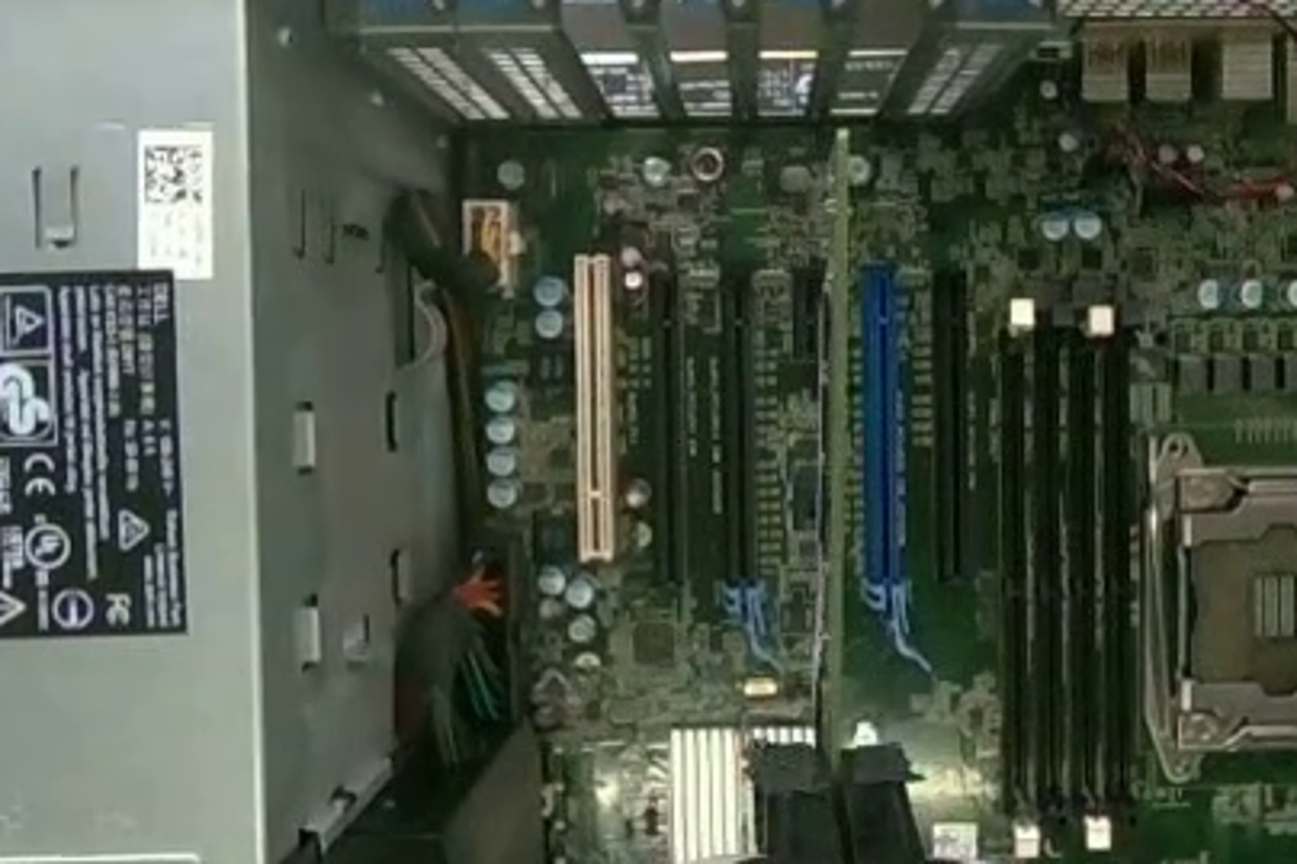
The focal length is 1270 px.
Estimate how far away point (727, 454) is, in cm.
36.8
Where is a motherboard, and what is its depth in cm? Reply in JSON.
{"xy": [1083, 441], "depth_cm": 36.9}
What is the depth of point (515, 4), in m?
0.256
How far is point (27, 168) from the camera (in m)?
0.219
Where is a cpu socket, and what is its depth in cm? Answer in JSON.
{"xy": [1276, 599], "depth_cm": 37.0}
